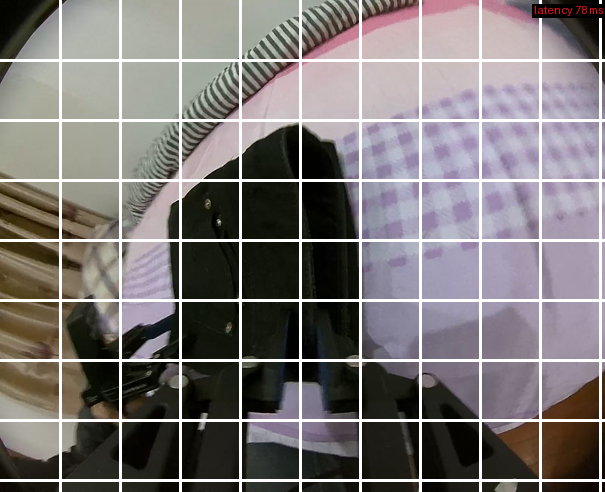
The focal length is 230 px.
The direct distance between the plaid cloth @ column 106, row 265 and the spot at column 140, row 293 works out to 40 cm.
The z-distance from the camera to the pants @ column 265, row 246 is 14 cm.
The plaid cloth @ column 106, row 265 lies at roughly 66 cm from the camera.
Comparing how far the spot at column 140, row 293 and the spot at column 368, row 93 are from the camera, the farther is the spot at column 140, row 293.
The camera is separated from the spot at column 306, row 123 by 24 cm.
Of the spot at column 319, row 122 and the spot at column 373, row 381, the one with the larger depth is the spot at column 319, row 122.
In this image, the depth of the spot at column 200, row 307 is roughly 22 cm.
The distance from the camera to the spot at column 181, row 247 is 24 cm.
